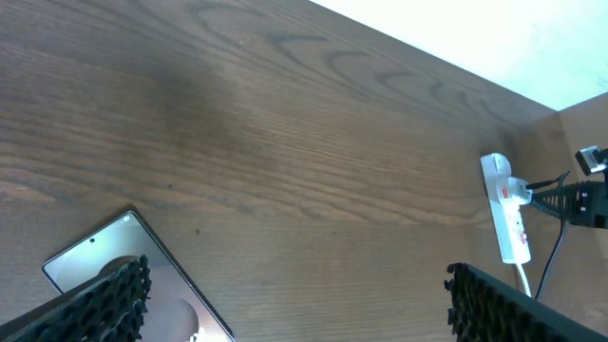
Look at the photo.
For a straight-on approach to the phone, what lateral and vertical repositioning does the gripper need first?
11 cm left, 17 cm down
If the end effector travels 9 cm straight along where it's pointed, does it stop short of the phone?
yep
